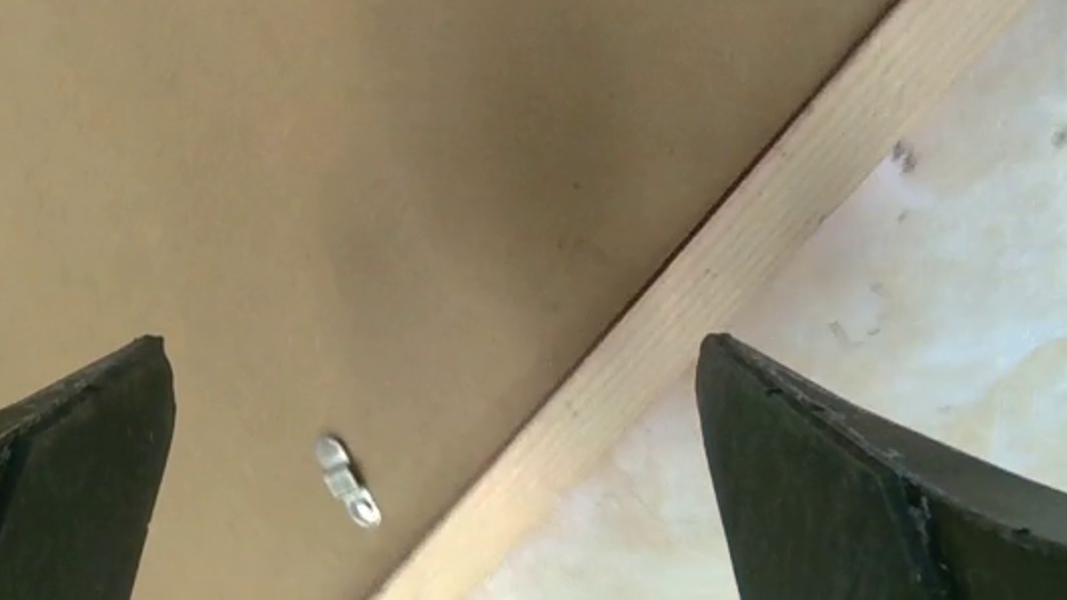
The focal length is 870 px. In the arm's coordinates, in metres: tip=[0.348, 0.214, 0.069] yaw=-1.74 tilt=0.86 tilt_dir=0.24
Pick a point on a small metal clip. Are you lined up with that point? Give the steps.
Small metal clip: at (347, 488)
Where the gripper would land if it went straight down: (532, 305)
Error right in the picture ≈ -0.048 m
Error up in the picture ≈ -0.050 m
Picture right, in the arm's axes = (cos(yaw), sin(yaw)) = (cos(-1.74), sin(-1.74)) = (-0.168, -0.986)
Picture up, in the arm's axes = (-sin(yaw), cos(yaw)) = (0.986, -0.168)
Move = error right * picture right + error up * picture up = -0.048 * (-0.168, -0.986) + (-0.050) * (0.986, -0.168) = (-0.041, 0.056) m
New position = tip + move = (0.348, 0.214) + (-0.041, 0.056) = (0.307, 0.270) m
Length of the move = sqrt((-0.041)^2 + 0.056^2) = 0.069 m
Lined up (within 0.02 m)? 0.069 >= 0.02, so no
